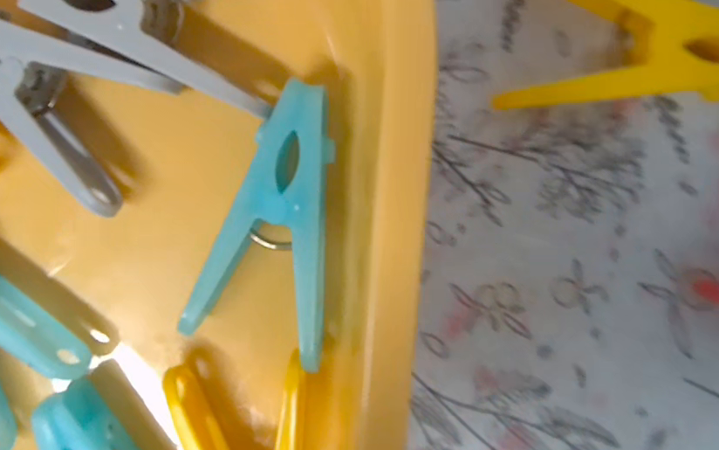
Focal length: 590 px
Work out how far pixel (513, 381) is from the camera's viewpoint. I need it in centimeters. 13 centimeters
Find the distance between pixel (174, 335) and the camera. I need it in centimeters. 13 centimeters
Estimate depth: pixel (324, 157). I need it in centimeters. 11 centimeters
